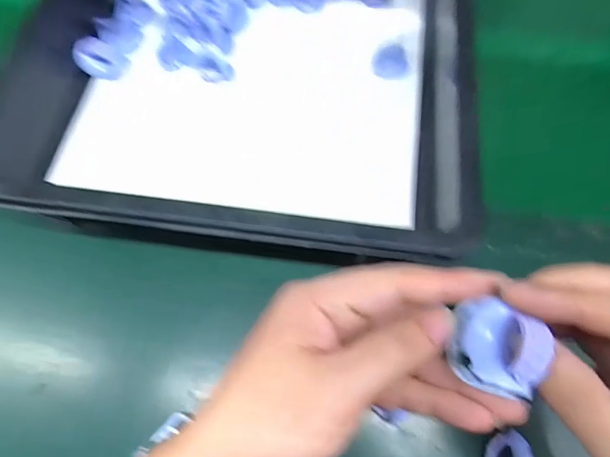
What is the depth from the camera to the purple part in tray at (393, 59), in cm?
37.6
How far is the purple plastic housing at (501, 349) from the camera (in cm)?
17.6
